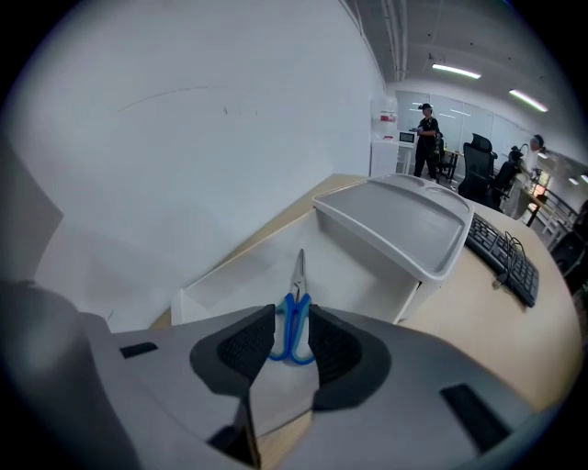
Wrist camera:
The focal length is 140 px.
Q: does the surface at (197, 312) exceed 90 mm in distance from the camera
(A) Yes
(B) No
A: A
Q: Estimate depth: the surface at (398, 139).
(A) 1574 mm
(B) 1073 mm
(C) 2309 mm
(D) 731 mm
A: B
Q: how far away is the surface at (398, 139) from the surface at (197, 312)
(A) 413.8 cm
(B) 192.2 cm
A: B
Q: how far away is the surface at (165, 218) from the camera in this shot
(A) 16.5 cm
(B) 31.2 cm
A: A
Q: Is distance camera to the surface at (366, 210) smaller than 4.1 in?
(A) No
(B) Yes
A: A
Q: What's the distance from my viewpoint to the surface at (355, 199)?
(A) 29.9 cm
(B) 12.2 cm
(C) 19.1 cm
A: C
